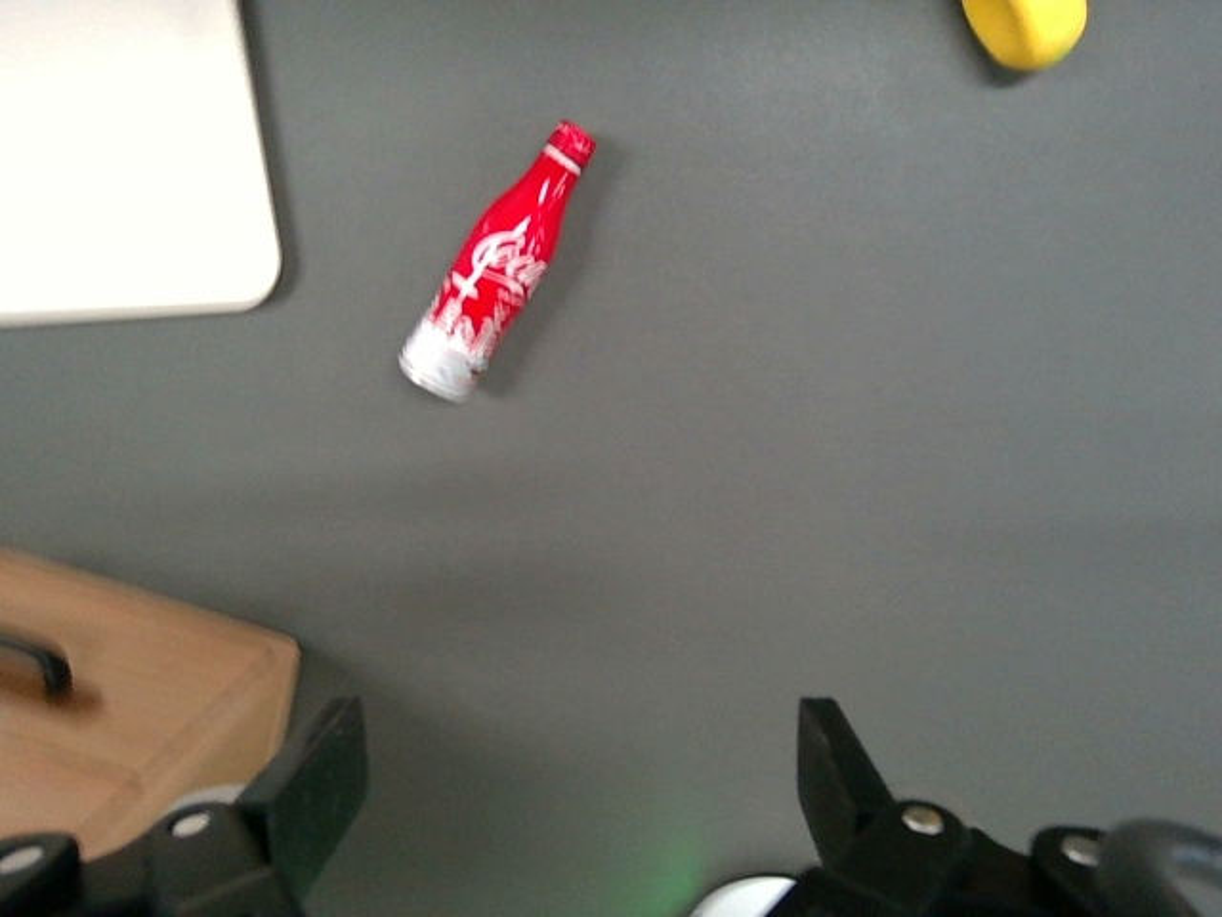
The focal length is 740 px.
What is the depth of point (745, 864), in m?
0.622
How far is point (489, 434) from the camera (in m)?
0.528
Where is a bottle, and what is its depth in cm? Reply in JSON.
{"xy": [499, 268], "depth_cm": 44.9}
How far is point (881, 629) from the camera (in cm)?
55.6
